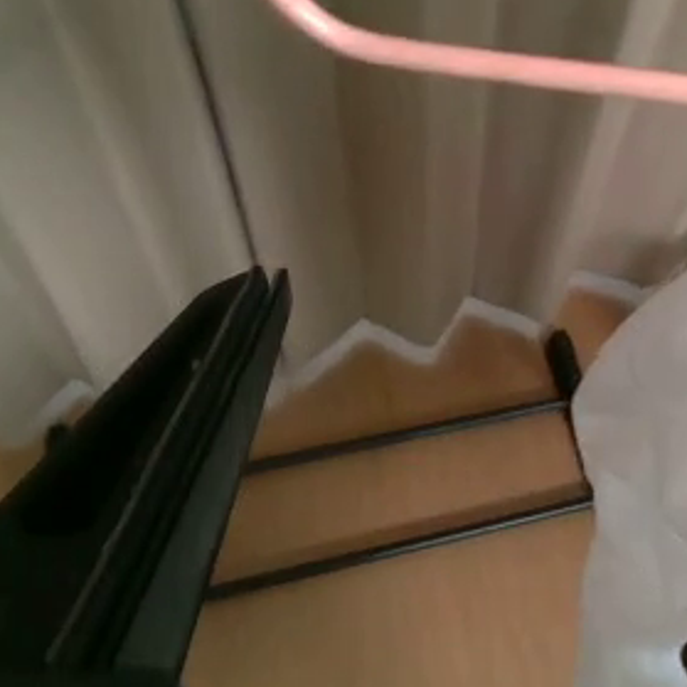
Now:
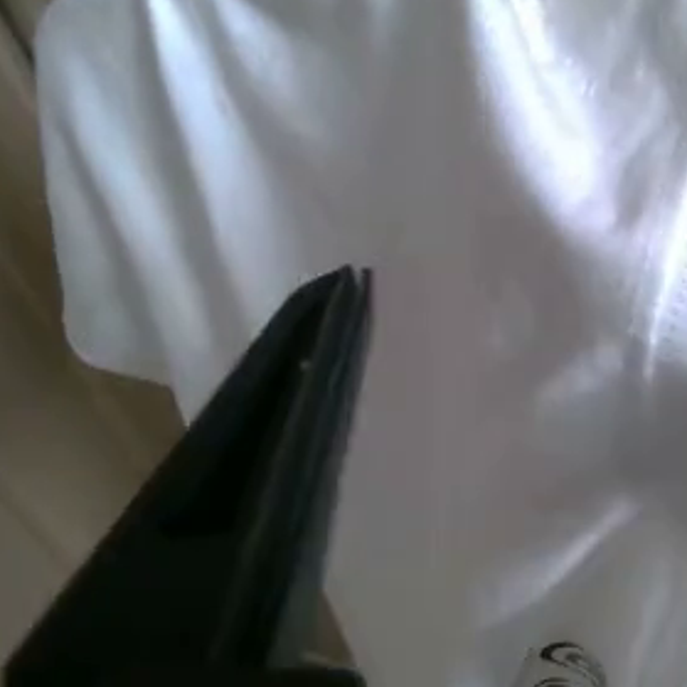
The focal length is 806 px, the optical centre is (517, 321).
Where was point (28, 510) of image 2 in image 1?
out of view
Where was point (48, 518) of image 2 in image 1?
out of view
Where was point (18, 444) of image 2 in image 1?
out of view
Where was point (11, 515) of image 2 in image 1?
out of view
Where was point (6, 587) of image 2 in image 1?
out of view
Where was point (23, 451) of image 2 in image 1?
out of view
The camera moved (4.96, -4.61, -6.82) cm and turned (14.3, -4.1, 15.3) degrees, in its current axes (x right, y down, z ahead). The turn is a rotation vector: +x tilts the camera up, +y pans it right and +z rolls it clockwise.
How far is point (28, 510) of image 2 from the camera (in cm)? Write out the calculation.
Same point in image 1: out of view, so can't triangulate
Estimated depth ≈ 80.7 cm
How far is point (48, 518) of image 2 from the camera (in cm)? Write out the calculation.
Same point in image 1: out of view, so can't triangulate
Estimated depth ≈ 82.4 cm
